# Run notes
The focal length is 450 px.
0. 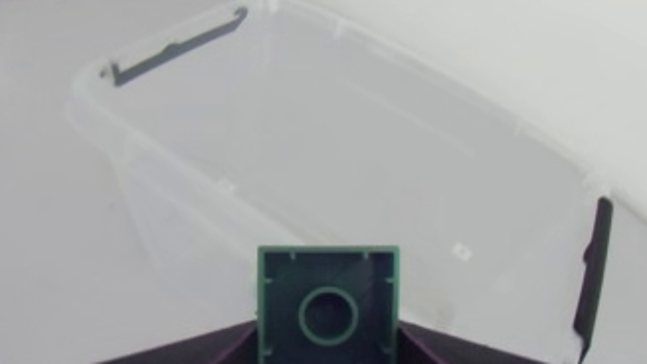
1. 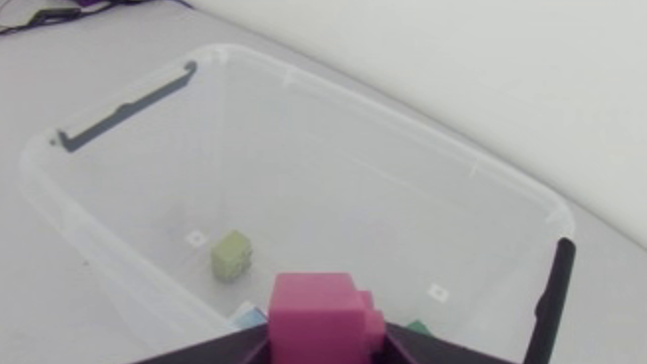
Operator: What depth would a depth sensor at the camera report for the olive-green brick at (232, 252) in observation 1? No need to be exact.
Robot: 37 centimeters
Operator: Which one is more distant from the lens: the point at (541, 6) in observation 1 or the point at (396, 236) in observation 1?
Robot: the point at (541, 6) in observation 1
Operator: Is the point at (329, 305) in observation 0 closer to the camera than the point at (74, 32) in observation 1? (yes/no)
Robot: yes
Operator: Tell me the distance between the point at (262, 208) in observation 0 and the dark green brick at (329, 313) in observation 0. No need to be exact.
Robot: 31 centimeters
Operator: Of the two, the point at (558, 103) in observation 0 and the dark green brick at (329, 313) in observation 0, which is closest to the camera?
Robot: the dark green brick at (329, 313) in observation 0
